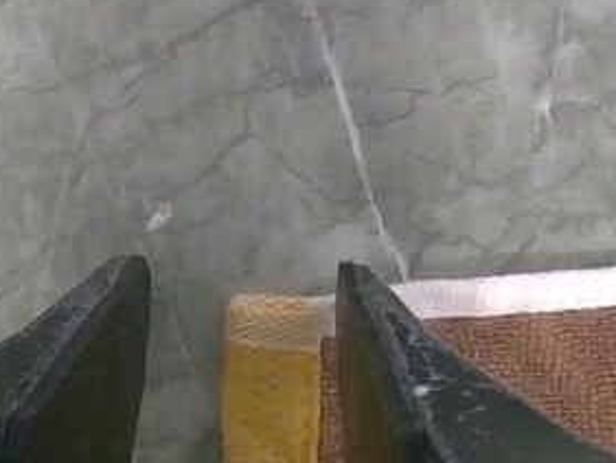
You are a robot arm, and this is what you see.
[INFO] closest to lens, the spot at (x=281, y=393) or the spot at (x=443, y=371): The spot at (x=443, y=371).
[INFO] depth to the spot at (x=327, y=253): 15.9 centimeters.
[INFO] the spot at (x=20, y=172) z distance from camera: 14.9 centimeters.
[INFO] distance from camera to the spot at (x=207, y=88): 15.3 centimeters.
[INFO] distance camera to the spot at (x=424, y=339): 11.0 centimeters.
